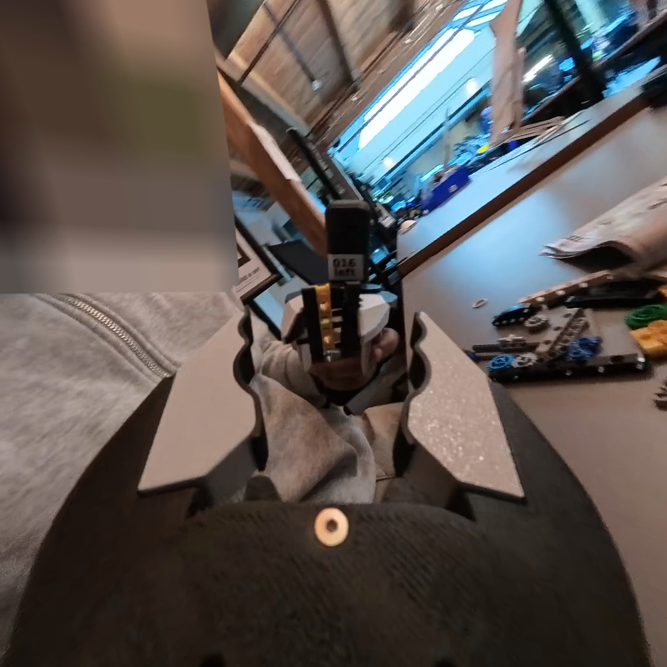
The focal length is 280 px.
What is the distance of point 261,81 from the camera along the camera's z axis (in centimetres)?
379.8

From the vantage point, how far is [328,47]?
13.684 ft

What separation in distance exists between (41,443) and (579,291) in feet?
1.291

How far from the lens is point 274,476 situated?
0.228 meters

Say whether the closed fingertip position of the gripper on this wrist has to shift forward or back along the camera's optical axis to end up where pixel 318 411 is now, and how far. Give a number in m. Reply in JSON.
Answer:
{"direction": "forward", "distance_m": 0.142}

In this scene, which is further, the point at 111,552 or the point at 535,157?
the point at 535,157

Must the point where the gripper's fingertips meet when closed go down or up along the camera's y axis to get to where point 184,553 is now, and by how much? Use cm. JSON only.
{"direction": "down", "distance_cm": 5.1}

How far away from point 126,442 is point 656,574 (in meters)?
0.172

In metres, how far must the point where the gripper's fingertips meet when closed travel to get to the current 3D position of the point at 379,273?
0.879

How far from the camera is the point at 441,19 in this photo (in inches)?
186.63

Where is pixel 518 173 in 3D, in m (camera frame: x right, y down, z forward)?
(0.519, -0.447, 0.784)

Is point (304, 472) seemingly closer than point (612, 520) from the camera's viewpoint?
No

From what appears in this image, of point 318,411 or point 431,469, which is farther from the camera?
point 318,411

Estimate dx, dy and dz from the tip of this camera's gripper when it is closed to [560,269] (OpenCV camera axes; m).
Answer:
(0.237, -0.053, 0.140)

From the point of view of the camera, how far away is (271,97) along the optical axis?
12.891ft

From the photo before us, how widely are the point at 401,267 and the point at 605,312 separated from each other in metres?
0.639

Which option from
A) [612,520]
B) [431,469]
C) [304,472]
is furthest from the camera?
[304,472]

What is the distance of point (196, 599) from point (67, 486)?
17.2 cm

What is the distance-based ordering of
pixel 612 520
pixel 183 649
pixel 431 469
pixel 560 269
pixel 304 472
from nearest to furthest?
pixel 183 649, pixel 431 469, pixel 612 520, pixel 304 472, pixel 560 269

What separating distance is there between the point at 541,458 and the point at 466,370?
1.26 inches

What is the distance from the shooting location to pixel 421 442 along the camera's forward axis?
0.069 meters

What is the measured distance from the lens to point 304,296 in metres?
0.159

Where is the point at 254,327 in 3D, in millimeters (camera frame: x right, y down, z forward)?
(-109, -8, 389)

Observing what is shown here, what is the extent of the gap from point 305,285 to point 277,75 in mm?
2966

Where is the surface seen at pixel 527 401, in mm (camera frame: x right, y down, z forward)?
(130, 45, 186)

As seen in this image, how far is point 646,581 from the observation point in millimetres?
95

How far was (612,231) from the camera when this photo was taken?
0.262 metres
